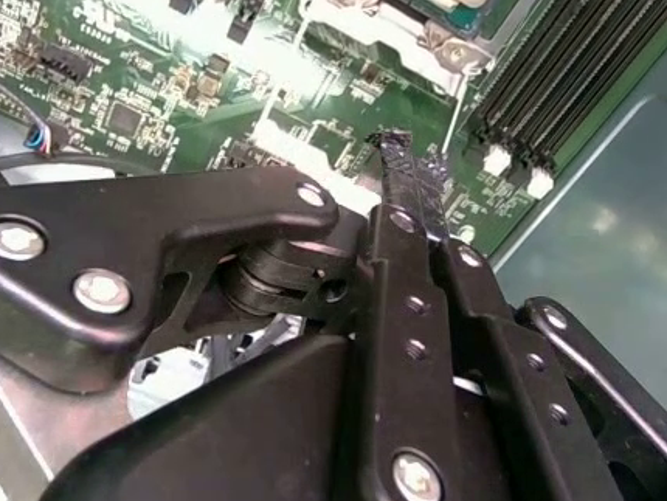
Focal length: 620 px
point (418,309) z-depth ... 9.5 centimeters.
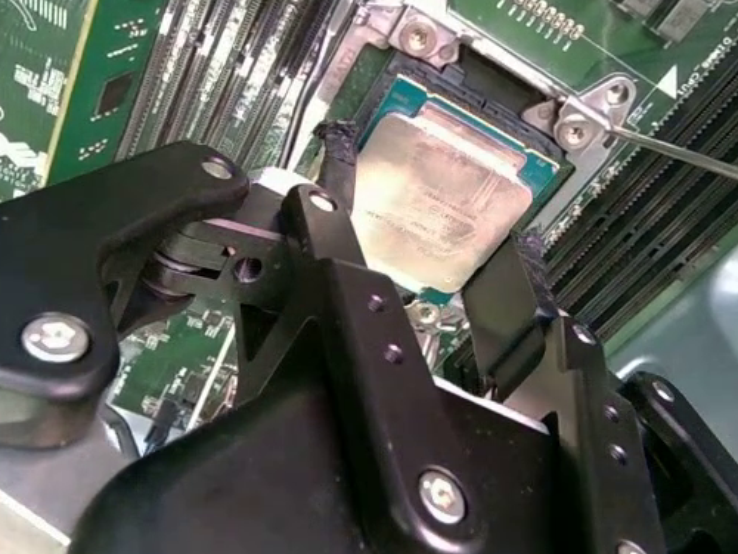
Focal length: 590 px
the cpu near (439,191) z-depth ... 14.1 centimeters.
